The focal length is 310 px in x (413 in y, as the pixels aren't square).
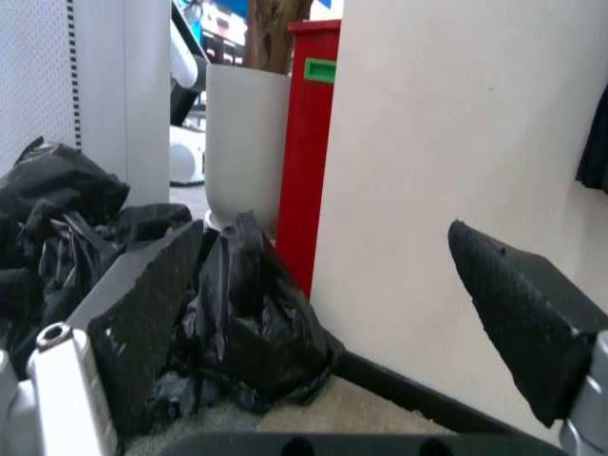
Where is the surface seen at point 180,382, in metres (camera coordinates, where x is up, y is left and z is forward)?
(-0.201, 0.217, 0.541)

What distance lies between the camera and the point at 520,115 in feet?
1.636

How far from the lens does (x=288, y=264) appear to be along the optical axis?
0.849 m

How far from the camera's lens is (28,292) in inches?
16.98

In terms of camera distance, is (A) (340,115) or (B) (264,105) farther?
(B) (264,105)

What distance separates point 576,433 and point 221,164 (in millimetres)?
973

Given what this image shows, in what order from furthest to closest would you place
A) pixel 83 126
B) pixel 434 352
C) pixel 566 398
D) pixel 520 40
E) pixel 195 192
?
pixel 195 192
pixel 83 126
pixel 434 352
pixel 520 40
pixel 566 398

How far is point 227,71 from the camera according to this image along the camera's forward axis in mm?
903

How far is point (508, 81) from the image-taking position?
1.636 ft

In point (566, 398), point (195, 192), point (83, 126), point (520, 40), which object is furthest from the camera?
point (195, 192)

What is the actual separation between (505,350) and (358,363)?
0.609m

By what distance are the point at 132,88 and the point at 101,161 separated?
17.7 cm

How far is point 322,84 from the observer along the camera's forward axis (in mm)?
766

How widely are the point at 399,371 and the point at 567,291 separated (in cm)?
61.2

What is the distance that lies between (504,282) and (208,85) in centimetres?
101.0

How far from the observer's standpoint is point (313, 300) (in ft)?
2.307

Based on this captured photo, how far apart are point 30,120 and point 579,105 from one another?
1.171m

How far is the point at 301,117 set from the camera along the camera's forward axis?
792 mm

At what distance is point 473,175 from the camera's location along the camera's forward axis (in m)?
0.539

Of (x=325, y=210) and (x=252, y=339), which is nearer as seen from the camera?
(x=252, y=339)

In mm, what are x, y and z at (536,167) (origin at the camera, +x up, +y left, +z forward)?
(76, -379, 499)

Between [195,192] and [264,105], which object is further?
[195,192]

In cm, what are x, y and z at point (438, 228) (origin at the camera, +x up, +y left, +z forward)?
(0.2, -25.2, 57.4)
